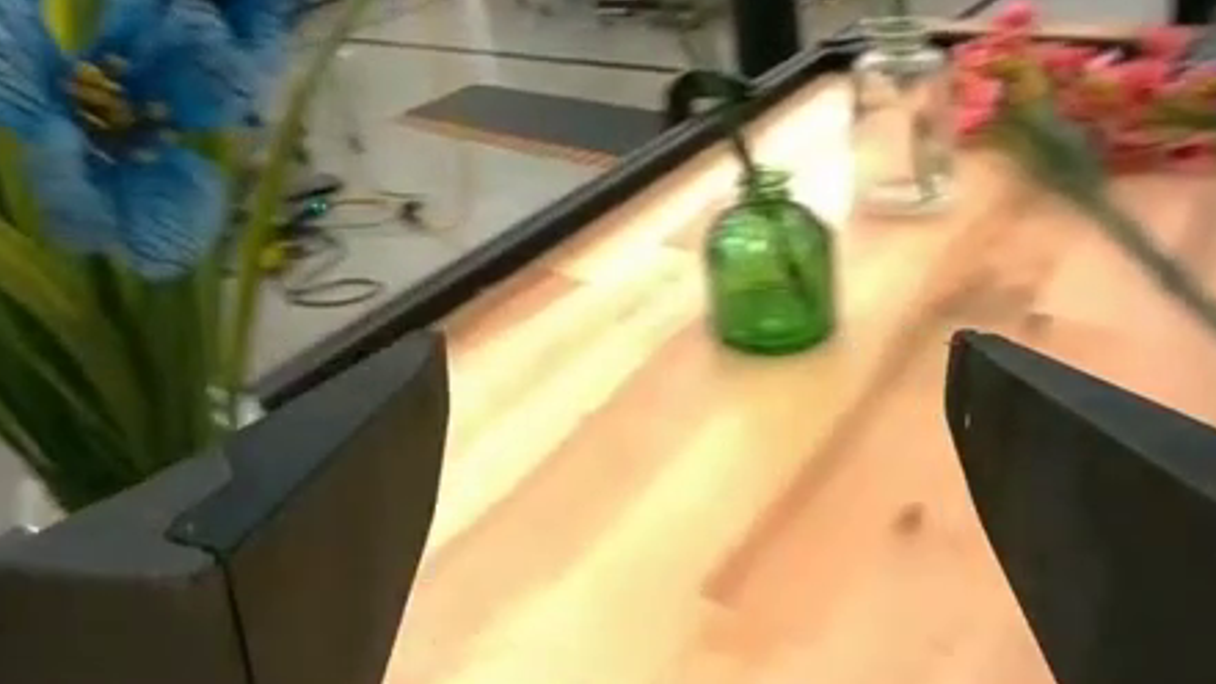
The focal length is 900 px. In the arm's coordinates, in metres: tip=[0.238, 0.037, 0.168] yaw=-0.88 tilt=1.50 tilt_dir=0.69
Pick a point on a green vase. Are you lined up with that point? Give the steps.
Green vase: at (773, 268)
Where the gripper would land if lowered vertically: below the picture
Error right in the picture ≈ 0.049 m
Error up in the picture ≈ 0.277 m
Picture right, in the arm's axes = (cos(yaw), sin(yaw)) = (cos(-0.88), sin(-0.88)) = (0.637, -0.771)
Picture up, in the arm's axes = (-sin(yaw), cos(yaw)) = (0.771, 0.637)
Move = error right × picture right + error up × picture up = 0.049 × (0.637, -0.771) + 0.277 × (0.771, 0.637) = (0.245, 0.139) m
Target = tip + move = (0.238, 0.037) + (0.245, 0.139) = (0.483, 0.176) m
Distance to move = √(0.245² + 0.139²) = 0.282 m
Lined up (within 0.02 m)? 0.282 ≥ 0.02, so no
